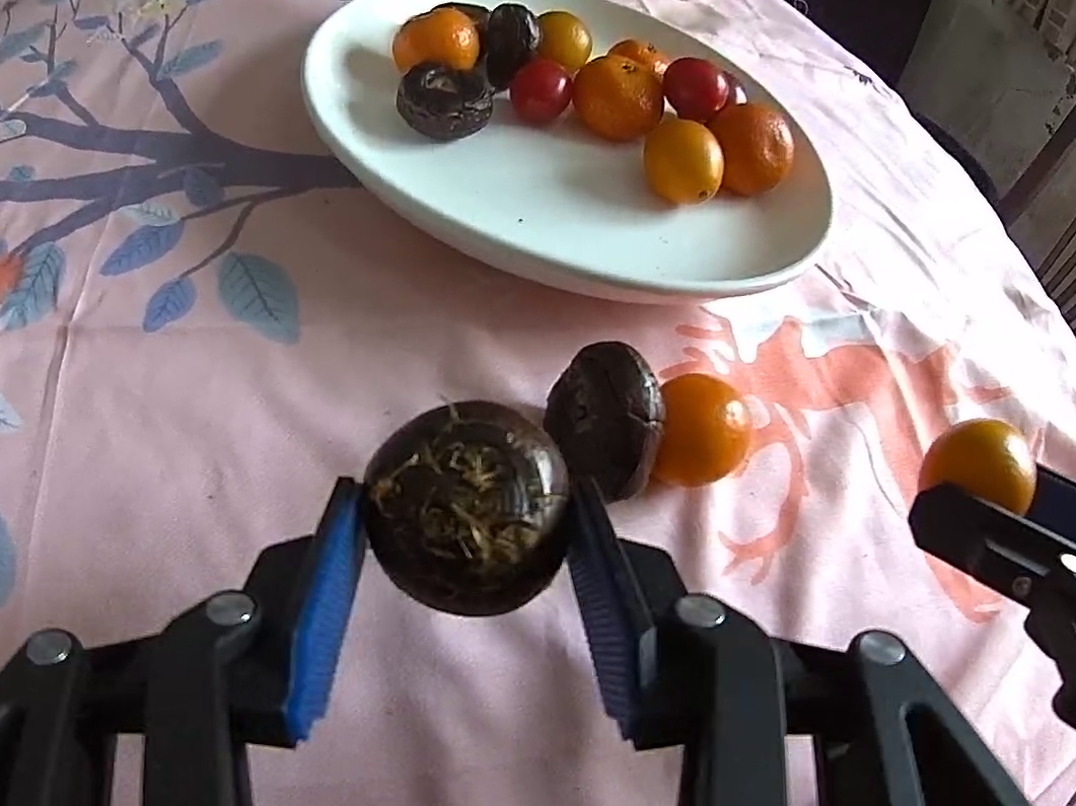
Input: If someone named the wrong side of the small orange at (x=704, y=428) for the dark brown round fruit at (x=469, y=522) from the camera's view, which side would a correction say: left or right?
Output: left
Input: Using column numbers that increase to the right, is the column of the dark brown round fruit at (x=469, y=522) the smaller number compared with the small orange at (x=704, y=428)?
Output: yes
